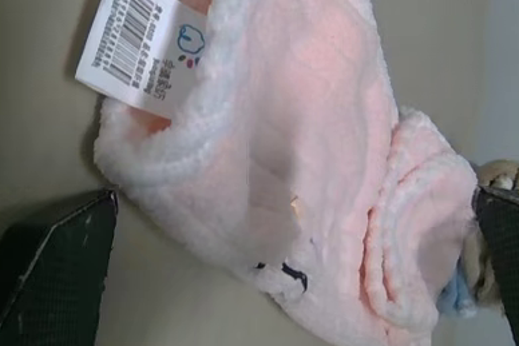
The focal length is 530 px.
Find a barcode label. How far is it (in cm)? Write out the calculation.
Position in the image: (142, 43)
Edge pixels: (93, 16), (201, 57)
Size in the image = √((201 - 93)² + (57 - 16)²) = 116 px
True size ≈ 2.1 cm
Depth = focal length × true size / size in the image = 530 × 2.1 / 116 = 9.6 cm
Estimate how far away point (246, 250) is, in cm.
11.7
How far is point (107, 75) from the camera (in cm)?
9.1
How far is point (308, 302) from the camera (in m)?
0.163
